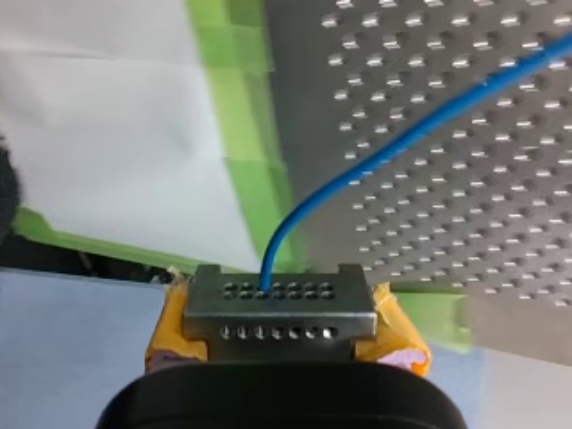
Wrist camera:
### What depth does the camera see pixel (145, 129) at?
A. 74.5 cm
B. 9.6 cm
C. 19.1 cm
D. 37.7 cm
D. 37.7 cm

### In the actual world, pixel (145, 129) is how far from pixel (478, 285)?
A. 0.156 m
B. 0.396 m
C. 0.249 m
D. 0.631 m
C. 0.249 m

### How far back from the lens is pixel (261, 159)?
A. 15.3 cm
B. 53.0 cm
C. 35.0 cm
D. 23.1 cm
C. 35.0 cm

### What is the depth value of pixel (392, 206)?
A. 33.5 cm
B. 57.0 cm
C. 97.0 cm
A. 33.5 cm

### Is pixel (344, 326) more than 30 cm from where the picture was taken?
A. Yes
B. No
B. No

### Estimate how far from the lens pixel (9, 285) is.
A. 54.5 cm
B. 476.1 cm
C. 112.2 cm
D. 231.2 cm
A. 54.5 cm

